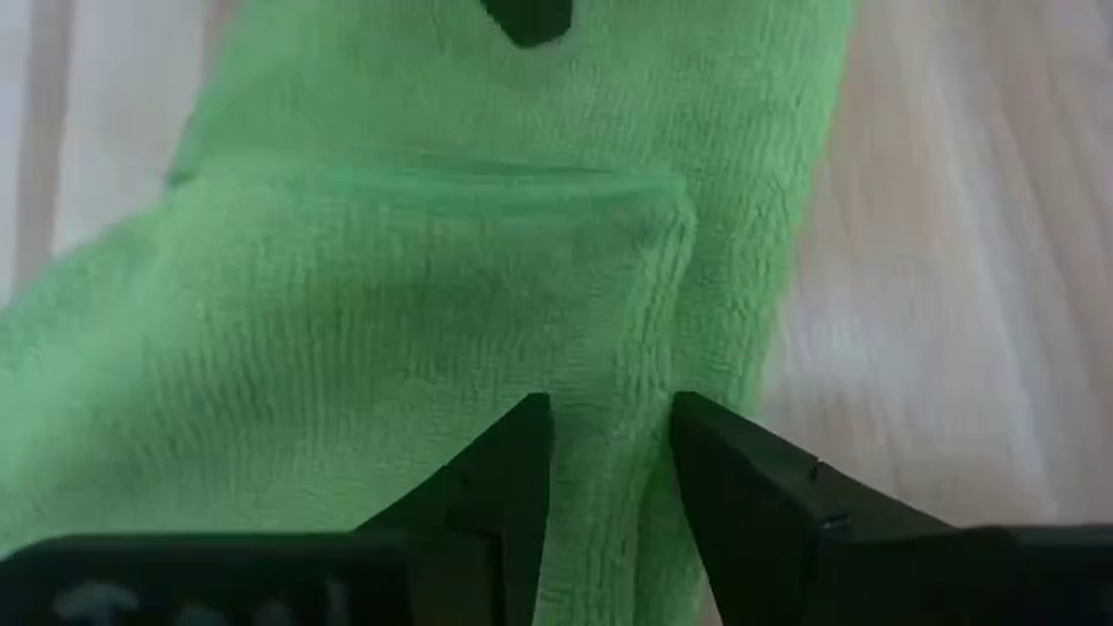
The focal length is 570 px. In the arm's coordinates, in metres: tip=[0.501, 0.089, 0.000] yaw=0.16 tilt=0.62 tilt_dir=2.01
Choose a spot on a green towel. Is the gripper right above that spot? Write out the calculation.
Green towel: pixel (653, 348)
Going straight down, the gripper lands at: (611, 411)
Offset right in the image ≈ 0.008 m
Offset up in the image ≈ 0.012 m
Image right, in the arm's axes = (cos(yaw), sin(yaw)) = (cos(0.16), sin(0.16)) = (0.987, 0.159)
Image up, in the arm's axes = (-sin(yaw), cos(yaw)) = (-0.159, 0.987)
Move = offset right × image right + offset up × image up = 0.008 × (0.987, 0.159) + 0.012 × (-0.159, 0.987) = (0.006, 0.013) m
New position = tip + move = (0.501, 0.089) + (0.006, 0.013) = (0.507, 0.102) m
Distance to move = √(0.006² + 0.013²) = 0.014 m
Lined up (within 0.02 m)? 0.014 < 0.02, so yes
